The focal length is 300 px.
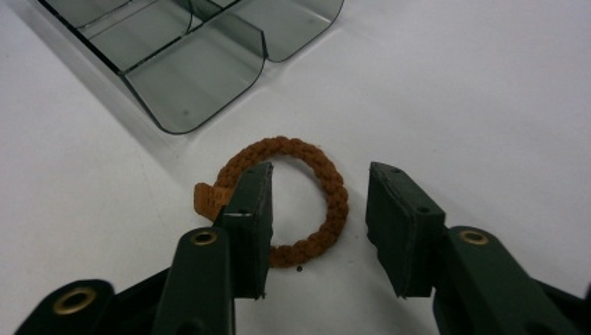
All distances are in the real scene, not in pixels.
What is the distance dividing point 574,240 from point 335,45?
0.13m

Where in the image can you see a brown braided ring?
(328, 184)

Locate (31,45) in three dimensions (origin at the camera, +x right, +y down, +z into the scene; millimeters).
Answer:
(-161, -74, 184)

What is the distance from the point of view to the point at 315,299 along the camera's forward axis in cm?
10.1

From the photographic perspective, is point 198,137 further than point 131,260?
Yes

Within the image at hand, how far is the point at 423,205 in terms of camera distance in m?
0.07

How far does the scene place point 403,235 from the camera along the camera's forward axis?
72 mm

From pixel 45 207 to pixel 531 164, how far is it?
200 mm

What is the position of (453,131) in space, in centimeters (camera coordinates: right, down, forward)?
(6.9, -1.5, 13.1)

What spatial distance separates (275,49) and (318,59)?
0.02m

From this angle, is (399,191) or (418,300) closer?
(399,191)

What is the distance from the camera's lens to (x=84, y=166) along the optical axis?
0.14 m

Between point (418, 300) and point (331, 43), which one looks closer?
point (418, 300)

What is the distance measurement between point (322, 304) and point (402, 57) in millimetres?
126

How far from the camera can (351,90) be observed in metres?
0.15

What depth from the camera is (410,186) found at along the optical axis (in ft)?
0.26

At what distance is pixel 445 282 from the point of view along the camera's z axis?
6.6 centimetres

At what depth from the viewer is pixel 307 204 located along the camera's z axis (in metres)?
0.12
